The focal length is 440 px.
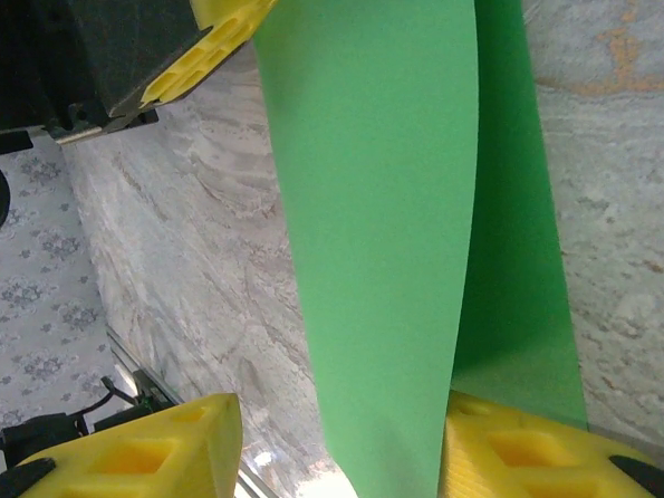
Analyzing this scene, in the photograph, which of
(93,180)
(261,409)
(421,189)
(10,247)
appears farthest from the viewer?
(10,247)

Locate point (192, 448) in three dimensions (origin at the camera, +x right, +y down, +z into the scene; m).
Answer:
(-0.022, 0.031, 0.067)

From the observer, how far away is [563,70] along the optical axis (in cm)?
8.0

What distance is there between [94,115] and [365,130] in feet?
0.257

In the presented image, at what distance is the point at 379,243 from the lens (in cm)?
12.8

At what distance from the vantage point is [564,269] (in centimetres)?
8.9

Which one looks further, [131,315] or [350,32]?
[131,315]

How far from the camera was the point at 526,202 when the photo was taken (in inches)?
3.61

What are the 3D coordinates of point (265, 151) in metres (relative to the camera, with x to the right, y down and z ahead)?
(-0.026, -0.039, 0.172)

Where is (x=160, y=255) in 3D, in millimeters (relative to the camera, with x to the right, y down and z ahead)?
(-131, 5, 331)

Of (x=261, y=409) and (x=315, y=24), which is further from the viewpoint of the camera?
(x=261, y=409)

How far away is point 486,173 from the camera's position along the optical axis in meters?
0.097

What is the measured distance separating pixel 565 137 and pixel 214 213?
0.179 metres

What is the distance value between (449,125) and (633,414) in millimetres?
70

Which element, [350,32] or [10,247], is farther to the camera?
[10,247]

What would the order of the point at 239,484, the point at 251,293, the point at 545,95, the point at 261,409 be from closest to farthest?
1. the point at 545,95
2. the point at 251,293
3. the point at 261,409
4. the point at 239,484

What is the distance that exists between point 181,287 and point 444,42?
10.28 inches

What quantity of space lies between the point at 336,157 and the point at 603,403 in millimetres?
93

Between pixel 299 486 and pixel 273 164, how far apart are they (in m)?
0.165

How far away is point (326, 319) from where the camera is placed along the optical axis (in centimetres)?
16.1

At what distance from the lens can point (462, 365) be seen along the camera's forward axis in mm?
115

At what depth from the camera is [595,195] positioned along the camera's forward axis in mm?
81

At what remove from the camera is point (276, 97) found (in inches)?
6.06
